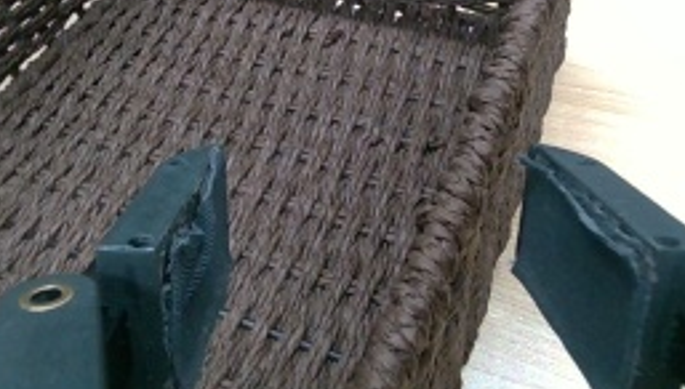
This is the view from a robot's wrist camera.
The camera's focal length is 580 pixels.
Q: Which one is more in the foreground, the spot at x=510, y=361 or the spot at x=622, y=174?
a: the spot at x=510, y=361
b: the spot at x=622, y=174
A: a: the spot at x=510, y=361
Q: Could you estimate how far the spot at x=569, y=91 is from the camera?
a: 0.129 meters
b: 0.278 meters
A: b: 0.278 meters
Q: Relative to the camera, is the spot at x=643, y=273 farther off than the spot at x=574, y=142?
a: No
b: Yes
A: a: No
Q: Quick one: depth of the spot at x=654, y=313?
a: 0.144 meters
b: 0.069 meters
c: 0.033 meters
A: b: 0.069 meters
Q: Camera-to-spot at x=675, y=259 range?
a: 0.036 meters
b: 0.067 meters
c: 0.126 meters
d: 0.237 meters
A: b: 0.067 meters
Q: In the actual world, the spot at x=510, y=361 is how far from the spot at x=622, y=174?
a: 0.099 meters
b: 0.067 meters
c: 0.045 meters
A: a: 0.099 meters
